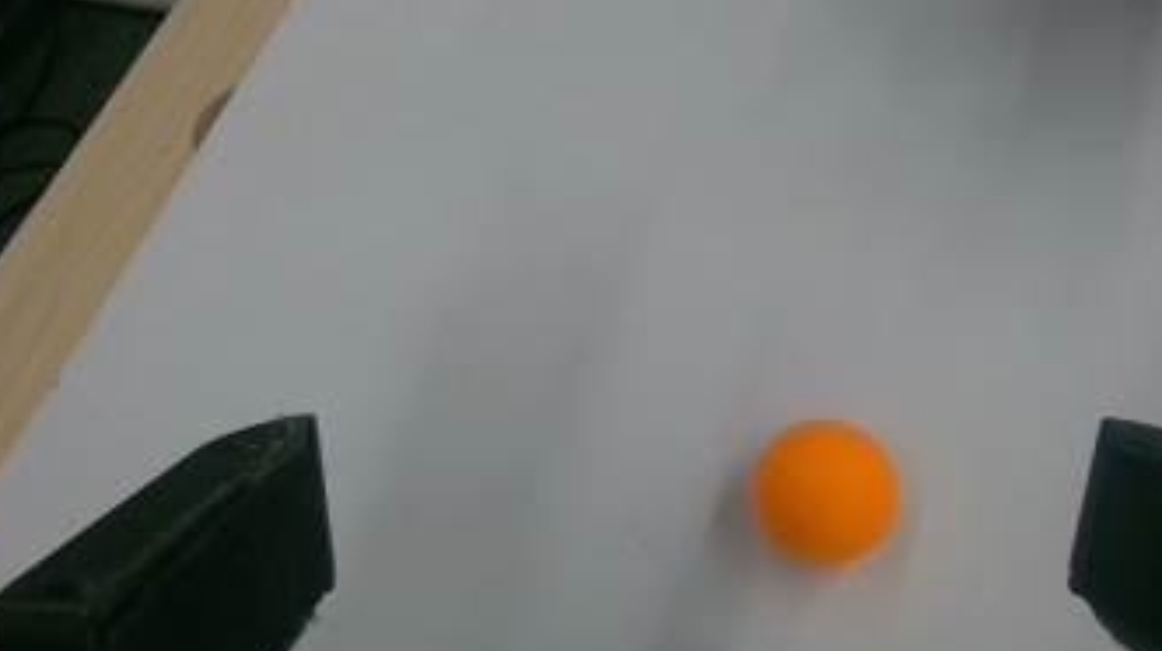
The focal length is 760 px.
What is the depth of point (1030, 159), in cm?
27.1
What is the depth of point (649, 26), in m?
0.324
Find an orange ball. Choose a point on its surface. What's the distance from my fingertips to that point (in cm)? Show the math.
Where the fingertips would meet: pixel (698, 443), depth ≈ 11.4 cm
Orange ball: pixel (827, 470), depth ≈ 20.0 cm
Forward = object depth − fingertip depth = 20.0 − 11.4 = 8.6 cm
Right of the fingertips ≈ 4.1 cm
Down from the fingertips ≈ 1.3 cm
Straight-line distance = √(forward² + right² + down²) = √(8.6² + 4.1² + 1.3²) = 9.6 cm
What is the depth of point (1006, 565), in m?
0.220
